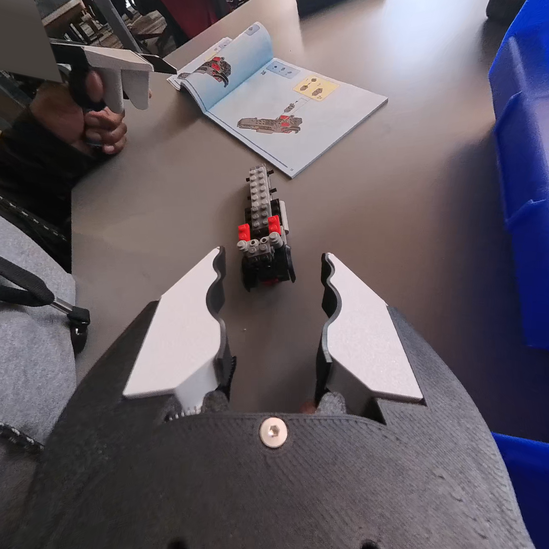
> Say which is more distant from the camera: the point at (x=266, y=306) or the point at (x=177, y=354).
the point at (x=266, y=306)
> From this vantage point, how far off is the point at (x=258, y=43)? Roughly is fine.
about 0.30 m
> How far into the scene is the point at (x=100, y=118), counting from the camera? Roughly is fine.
about 0.30 m
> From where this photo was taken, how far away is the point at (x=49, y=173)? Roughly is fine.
about 0.32 m
